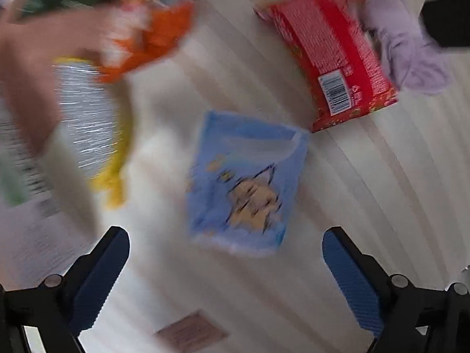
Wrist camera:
(1) If the picture were reflected across its vertical centre line, is the red pack located at column 331, row 50 then to the left or right of the blue tissue pack located at column 248, row 165? Return JSON.
Solution: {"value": "left"}
(2) Horizontally in the camera view, the space between the red pack located at column 331, row 50 and the blue tissue pack located at column 248, row 165 lies on which side of the blue tissue pack located at column 248, row 165, right or left? Return JSON.
Solution: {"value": "right"}
